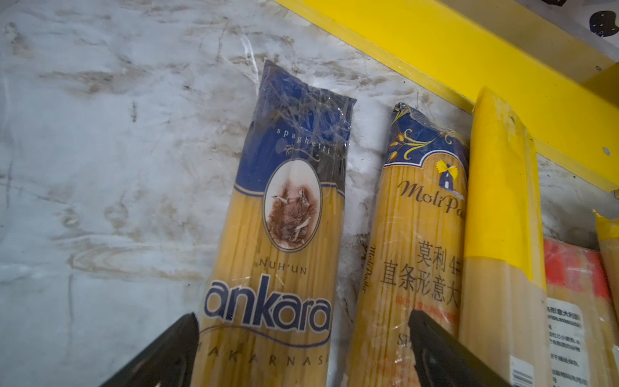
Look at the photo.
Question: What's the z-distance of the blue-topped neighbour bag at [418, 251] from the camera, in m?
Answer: That's 0.145m.

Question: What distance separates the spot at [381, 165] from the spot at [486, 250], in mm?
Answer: About 94mm apart.

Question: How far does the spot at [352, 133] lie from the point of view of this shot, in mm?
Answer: Estimated at 197mm.

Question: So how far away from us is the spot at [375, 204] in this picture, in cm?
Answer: Looks like 18.3cm.

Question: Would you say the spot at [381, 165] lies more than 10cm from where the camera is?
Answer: Yes.

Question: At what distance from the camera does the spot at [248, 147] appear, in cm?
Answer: The depth is 14.4cm.

